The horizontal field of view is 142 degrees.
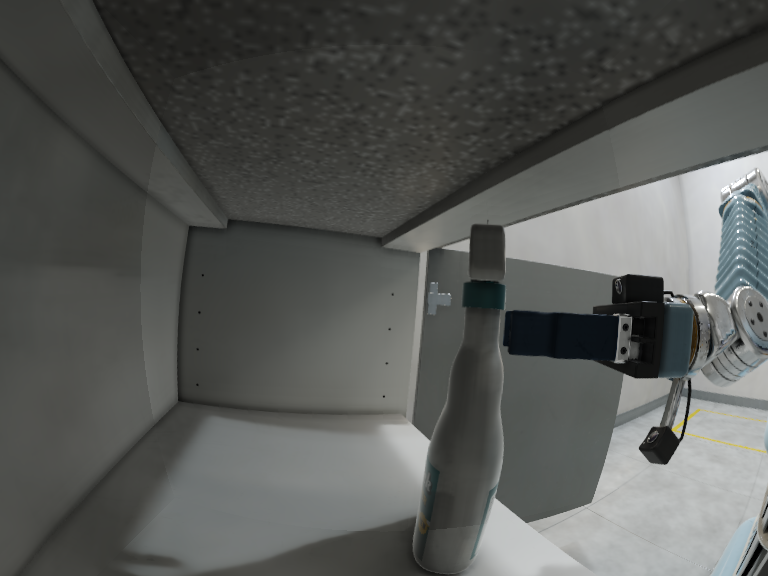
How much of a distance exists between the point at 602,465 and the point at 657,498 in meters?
0.575

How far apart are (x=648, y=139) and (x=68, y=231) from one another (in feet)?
1.361

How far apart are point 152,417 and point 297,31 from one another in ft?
1.564

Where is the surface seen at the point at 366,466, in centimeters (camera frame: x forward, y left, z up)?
(34.5, 2.2, -22.4)

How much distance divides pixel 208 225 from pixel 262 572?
490mm

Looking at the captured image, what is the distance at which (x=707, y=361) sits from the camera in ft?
0.442

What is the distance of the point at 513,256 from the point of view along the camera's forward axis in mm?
1257

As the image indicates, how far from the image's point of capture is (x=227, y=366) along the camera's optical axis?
0.475 meters

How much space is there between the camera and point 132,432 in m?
0.264

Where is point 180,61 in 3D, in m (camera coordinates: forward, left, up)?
(0.117, 0.117, 0.130)

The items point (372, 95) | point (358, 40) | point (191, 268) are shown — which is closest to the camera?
point (358, 40)

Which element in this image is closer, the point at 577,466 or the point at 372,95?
the point at 372,95

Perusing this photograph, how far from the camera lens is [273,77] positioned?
0.145m

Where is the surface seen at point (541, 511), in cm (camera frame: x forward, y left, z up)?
(59.9, -41.9, -59.4)

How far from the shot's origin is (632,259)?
159.6cm

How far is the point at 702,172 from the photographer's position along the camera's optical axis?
5.827 feet

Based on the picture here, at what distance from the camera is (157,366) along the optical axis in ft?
1.187

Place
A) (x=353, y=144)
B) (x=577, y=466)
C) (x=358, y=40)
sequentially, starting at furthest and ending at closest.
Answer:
(x=577, y=466), (x=353, y=144), (x=358, y=40)

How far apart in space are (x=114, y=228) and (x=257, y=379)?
346mm

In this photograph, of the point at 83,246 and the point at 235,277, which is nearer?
the point at 83,246

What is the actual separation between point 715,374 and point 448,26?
32.8cm

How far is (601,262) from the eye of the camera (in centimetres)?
146.8

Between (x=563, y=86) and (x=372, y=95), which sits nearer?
(x=563, y=86)
